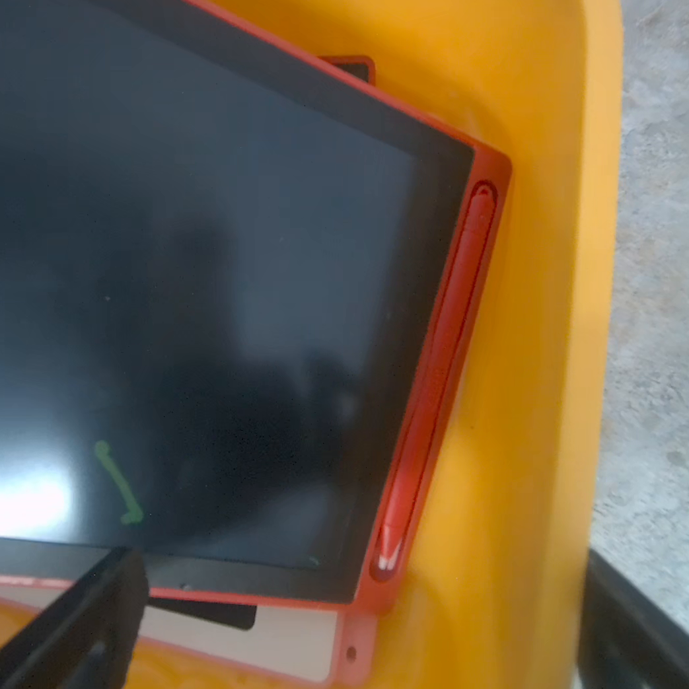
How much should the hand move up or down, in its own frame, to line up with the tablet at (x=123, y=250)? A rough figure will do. up: 2in
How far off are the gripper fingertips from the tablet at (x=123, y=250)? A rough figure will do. 4in
